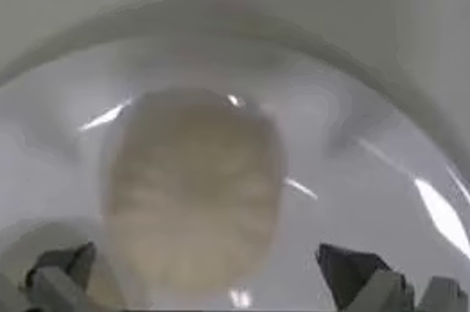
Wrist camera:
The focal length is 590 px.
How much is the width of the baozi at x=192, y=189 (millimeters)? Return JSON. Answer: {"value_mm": 81}
